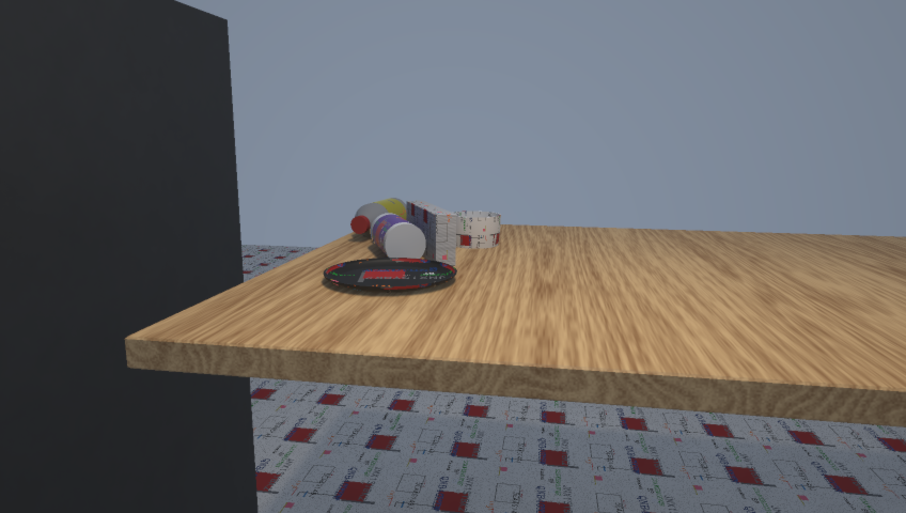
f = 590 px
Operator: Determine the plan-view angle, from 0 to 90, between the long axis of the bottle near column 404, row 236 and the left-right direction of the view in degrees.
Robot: 73
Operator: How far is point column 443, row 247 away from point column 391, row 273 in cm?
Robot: 9.0
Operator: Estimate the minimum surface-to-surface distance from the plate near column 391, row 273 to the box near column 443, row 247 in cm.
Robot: 1.3
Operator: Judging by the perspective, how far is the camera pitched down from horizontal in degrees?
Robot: 11
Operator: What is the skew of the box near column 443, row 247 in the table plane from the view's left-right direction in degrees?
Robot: 73
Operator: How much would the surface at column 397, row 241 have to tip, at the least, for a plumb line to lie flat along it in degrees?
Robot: 0
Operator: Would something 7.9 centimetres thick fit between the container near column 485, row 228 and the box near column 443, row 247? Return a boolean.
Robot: false
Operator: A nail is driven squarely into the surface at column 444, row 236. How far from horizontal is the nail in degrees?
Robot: 0
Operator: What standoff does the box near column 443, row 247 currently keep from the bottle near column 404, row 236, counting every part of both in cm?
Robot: 0.8
